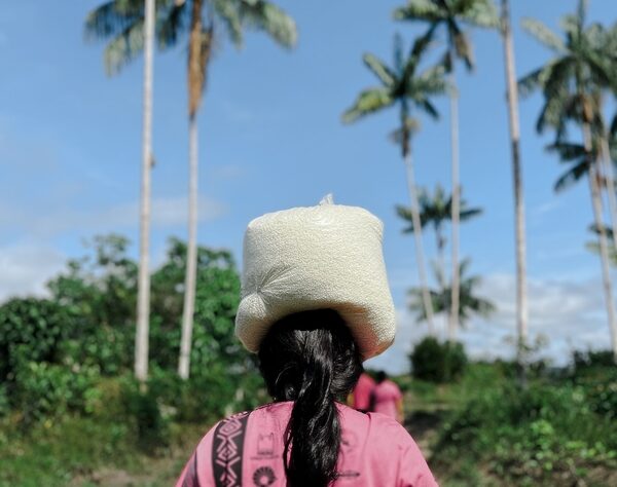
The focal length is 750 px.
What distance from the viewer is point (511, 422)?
12.2 meters

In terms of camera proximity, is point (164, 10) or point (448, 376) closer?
point (164, 10)

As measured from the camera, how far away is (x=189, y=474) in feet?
5.32

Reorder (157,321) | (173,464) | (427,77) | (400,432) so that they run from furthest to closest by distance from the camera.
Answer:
1. (427,77)
2. (157,321)
3. (173,464)
4. (400,432)

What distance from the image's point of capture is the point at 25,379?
44.5 feet

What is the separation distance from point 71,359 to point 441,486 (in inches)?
330

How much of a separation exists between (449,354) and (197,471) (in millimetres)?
24839

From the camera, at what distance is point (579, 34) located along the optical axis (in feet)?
93.1

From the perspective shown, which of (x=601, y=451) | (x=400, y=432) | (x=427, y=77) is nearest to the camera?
(x=400, y=432)

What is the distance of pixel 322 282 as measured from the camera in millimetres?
1700

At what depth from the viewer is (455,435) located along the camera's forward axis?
1297cm

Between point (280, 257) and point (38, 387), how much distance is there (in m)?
12.9

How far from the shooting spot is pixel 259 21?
20969 mm

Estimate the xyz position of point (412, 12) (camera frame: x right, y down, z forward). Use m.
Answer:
(3.94, -8.71, 28.12)

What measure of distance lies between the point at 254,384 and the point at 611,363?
1414cm

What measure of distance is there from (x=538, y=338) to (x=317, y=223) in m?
14.0

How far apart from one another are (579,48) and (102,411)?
72.6ft

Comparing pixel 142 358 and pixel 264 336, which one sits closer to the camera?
pixel 264 336

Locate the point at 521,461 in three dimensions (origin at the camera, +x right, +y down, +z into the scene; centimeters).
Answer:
(296, 303, 1034)

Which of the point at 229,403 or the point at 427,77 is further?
the point at 427,77

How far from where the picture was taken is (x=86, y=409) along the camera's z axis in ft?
45.9

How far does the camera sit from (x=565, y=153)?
3388 cm

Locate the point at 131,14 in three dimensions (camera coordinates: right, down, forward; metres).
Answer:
(-4.80, -6.20, 20.19)
